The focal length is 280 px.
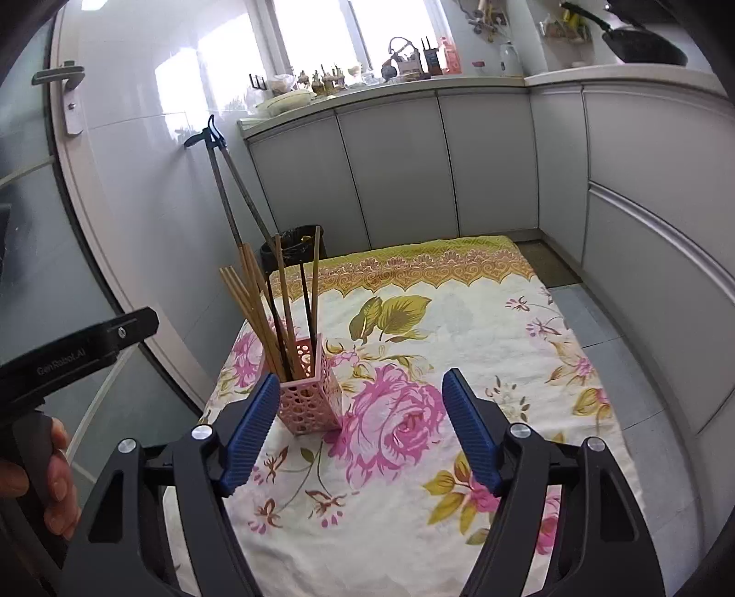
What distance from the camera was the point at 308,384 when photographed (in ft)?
0.89

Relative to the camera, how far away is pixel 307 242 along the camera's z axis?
95.7 cm

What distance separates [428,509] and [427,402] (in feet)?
0.45

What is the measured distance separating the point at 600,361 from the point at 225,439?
88.3cm

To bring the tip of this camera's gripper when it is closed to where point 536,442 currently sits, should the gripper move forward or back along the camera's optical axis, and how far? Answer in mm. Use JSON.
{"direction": "back", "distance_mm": 63}

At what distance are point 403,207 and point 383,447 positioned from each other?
1015 mm

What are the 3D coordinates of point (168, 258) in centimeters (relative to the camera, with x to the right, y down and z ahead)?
(-49.2, -11.5, 59.3)

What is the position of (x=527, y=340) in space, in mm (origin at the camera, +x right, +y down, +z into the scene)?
(238, 52, 357)

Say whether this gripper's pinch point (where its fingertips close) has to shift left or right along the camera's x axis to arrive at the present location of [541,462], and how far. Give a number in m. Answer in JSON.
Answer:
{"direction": "right", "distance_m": 0.049}

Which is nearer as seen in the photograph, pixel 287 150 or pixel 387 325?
pixel 387 325

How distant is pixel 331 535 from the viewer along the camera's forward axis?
0.21 meters

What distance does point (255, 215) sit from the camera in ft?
2.47

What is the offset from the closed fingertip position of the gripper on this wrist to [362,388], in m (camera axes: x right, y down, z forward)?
(0.000, 0.077, 0.243)

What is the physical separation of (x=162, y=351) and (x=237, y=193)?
71.0cm

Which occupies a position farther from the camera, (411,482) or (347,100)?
(347,100)

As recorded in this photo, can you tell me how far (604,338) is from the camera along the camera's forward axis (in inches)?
24.63

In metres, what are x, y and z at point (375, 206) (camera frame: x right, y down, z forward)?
(0.055, -0.405, 1.127)

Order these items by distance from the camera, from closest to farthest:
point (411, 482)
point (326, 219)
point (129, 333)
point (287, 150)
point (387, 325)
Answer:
point (129, 333)
point (411, 482)
point (387, 325)
point (287, 150)
point (326, 219)

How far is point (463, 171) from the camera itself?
1.00m

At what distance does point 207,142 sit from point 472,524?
3.093 feet

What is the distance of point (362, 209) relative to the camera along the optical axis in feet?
3.74

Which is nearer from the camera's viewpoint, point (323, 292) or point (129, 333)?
point (129, 333)

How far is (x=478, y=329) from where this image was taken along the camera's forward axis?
40.4cm

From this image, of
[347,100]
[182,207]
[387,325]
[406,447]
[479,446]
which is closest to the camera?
[479,446]

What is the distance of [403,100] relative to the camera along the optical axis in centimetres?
85.9

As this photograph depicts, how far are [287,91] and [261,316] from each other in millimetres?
1582

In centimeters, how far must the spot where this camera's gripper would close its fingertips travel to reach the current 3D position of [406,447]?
20.3
